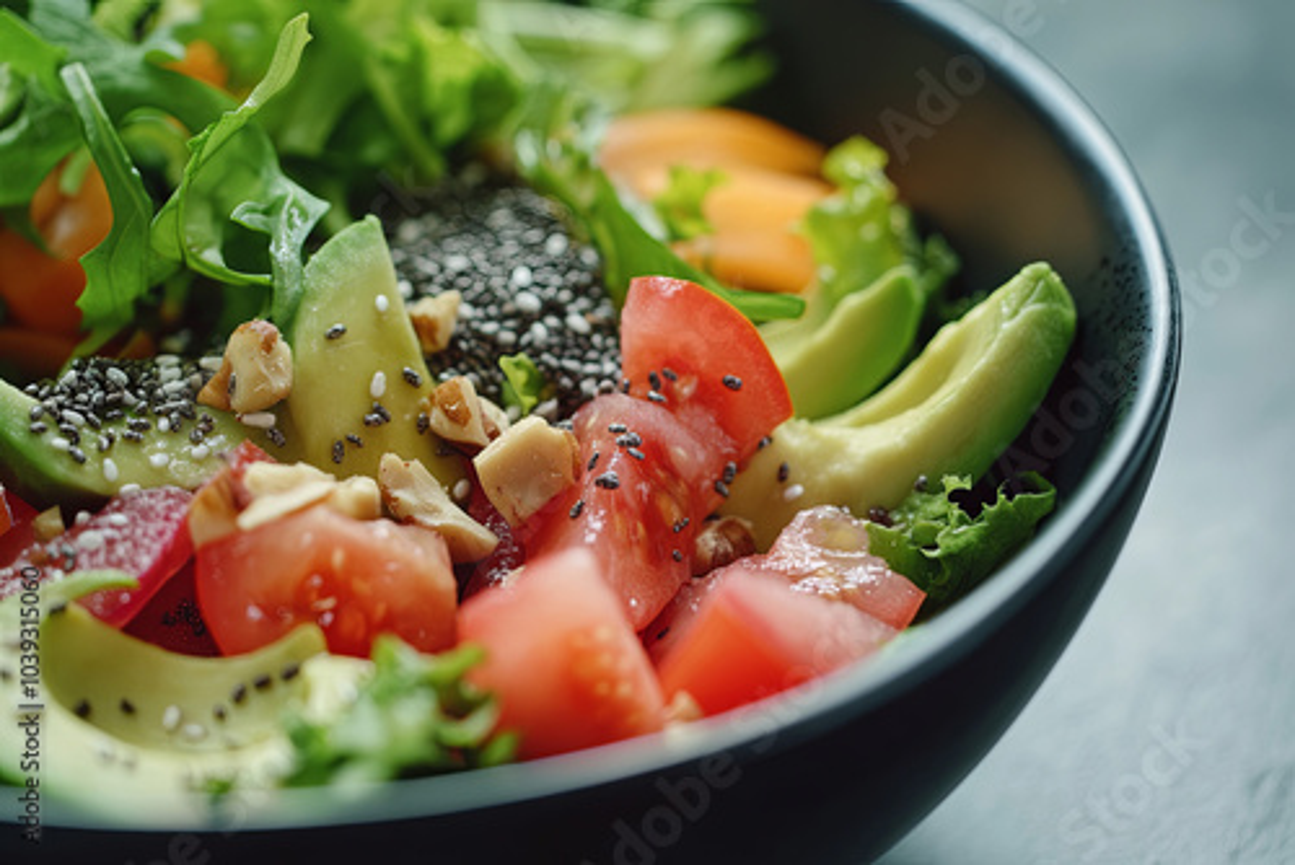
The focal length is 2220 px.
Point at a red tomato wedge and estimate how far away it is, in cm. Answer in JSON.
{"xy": [664, 441], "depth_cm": 34.5}
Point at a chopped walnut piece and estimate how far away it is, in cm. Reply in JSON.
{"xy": [431, 508], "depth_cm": 33.5}
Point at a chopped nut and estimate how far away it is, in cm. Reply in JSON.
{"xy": [304, 493], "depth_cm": 31.6}
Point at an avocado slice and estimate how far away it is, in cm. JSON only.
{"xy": [920, 413], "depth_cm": 36.1}
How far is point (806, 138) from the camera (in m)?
0.477
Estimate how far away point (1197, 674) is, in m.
0.407
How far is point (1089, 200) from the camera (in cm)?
37.8
